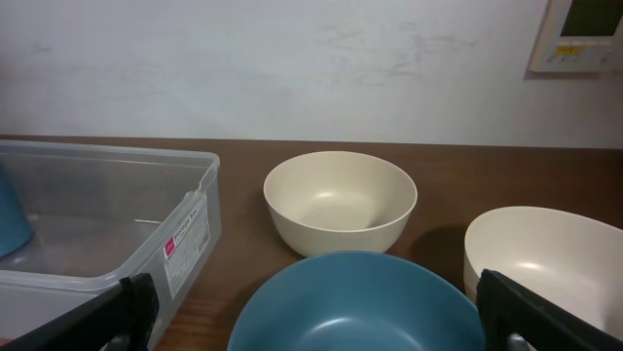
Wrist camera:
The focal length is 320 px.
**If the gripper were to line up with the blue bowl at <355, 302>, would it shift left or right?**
right

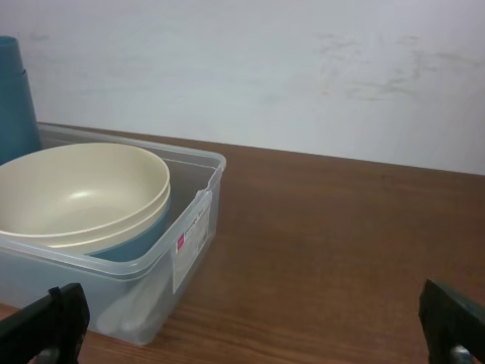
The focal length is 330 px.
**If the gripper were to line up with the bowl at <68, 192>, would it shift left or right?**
left

